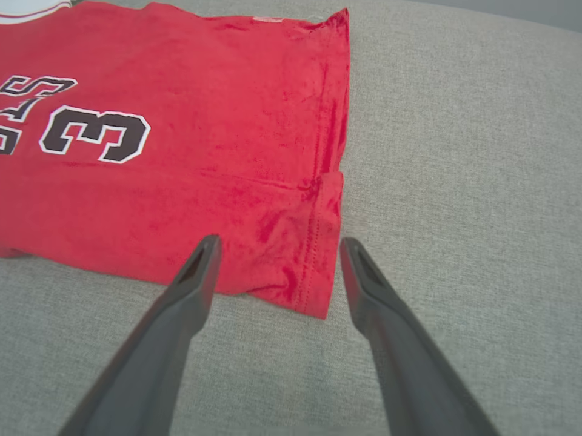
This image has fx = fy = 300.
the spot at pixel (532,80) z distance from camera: 265 millimeters
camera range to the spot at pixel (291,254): 179 millimeters
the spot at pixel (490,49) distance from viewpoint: 281 millimeters
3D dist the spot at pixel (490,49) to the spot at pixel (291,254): 278 millimeters
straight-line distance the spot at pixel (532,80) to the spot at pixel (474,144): 105 millimeters
